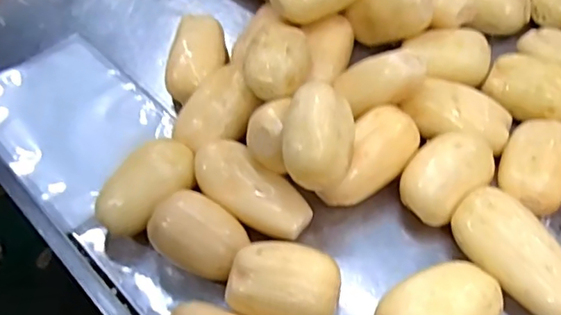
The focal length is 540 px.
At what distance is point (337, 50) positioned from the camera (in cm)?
74.7

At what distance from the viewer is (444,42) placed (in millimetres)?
710

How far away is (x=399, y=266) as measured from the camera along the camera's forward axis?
2.029 feet

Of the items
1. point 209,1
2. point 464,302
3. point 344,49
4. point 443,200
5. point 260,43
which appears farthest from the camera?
point 209,1

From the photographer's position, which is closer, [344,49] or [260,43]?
[260,43]

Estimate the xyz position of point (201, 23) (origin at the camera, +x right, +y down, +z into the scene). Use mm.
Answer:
(-110, -192, 799)

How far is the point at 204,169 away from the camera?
649 millimetres

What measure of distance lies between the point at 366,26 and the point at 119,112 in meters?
0.369

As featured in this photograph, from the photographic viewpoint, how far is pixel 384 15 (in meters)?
0.723

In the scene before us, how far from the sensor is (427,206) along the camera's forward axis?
601mm

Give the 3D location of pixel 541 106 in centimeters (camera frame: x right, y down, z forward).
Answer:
(33.5, -6.5, 67.2)

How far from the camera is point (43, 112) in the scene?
0.790m

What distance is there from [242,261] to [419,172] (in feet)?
0.728

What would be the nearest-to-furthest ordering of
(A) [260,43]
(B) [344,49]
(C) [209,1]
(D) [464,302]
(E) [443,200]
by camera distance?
(D) [464,302], (E) [443,200], (A) [260,43], (B) [344,49], (C) [209,1]

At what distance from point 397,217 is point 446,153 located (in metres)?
0.104

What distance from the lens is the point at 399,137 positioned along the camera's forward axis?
0.635 m

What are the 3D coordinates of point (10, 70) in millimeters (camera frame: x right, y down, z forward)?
(-385, -125, 822)

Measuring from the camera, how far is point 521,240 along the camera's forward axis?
1.807 ft

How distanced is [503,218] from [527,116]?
19.2cm

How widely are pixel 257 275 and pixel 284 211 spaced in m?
0.096

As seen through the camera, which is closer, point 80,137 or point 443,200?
point 443,200

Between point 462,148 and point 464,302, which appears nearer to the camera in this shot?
point 464,302

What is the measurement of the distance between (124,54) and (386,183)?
45.2cm
